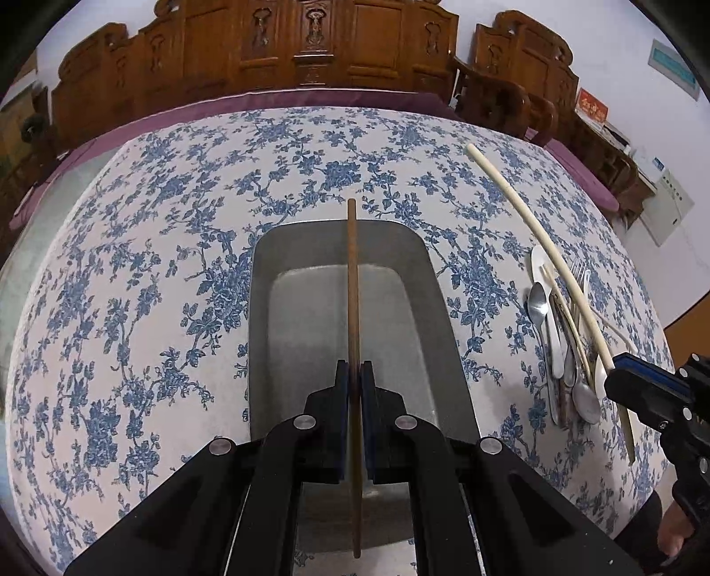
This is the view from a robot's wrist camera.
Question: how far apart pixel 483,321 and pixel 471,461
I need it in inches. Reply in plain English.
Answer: ~7.3 in

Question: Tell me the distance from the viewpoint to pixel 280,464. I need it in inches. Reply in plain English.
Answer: Maybe 2.4 in.

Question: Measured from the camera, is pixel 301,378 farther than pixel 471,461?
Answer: Yep.

